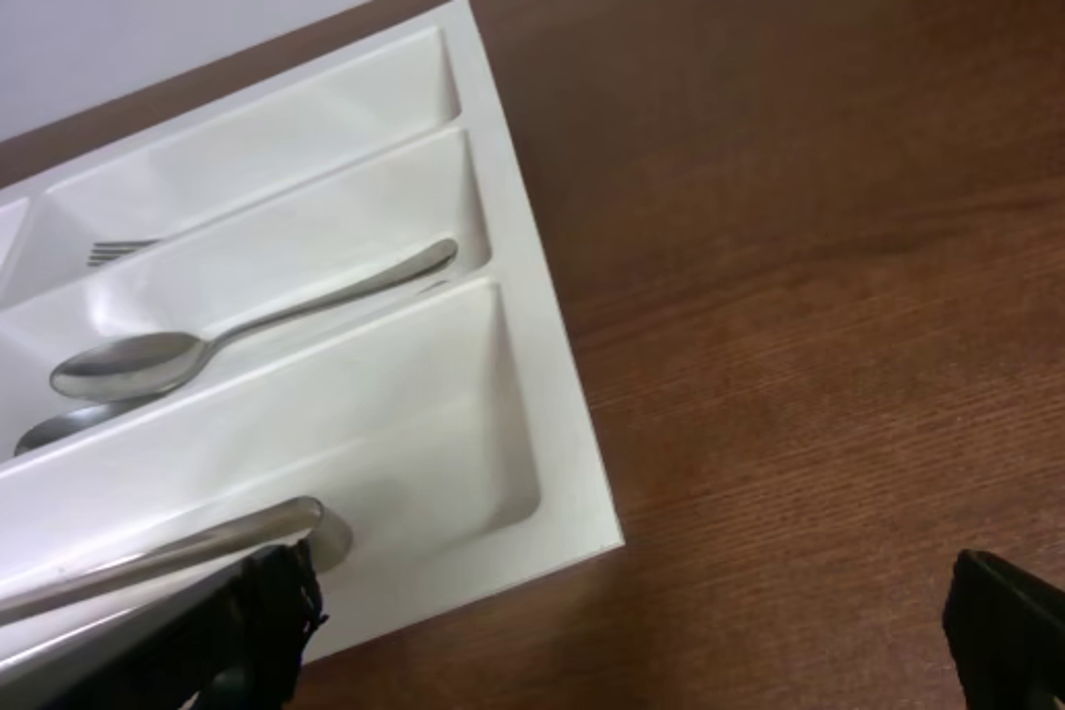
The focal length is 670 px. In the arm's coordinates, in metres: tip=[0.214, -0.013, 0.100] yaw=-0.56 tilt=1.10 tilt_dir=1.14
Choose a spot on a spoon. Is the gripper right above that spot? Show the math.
Spoon: pixel (143, 366)
Where the gripper would land: (724, 708)
Gap right in the image ≈ -0.254 m
Gap up in the image ≈ 0.145 m
Image right, in the arm's axes = (cos(yaw), sin(yaw)) = (cos(-0.56), sin(-0.56)) = (0.847, -0.531)
Image up, in the arm's axes = (-sin(yaw), cos(yaw)) = (0.531, 0.847)
Move = gap right · image right + gap up · image up = -0.254 · (0.847, -0.531) + 0.145 · (0.531, 0.847) = (-0.138, 0.258) m
New position = tip + move = (0.214, -0.013) + (-0.138, 0.258) = (0.076, 0.245) m
Length of the move = √((-0.138)² + 0.258²) = 0.293 m
Lined up (within 0.02 m)? 0.293 ≥ 0.02, so no
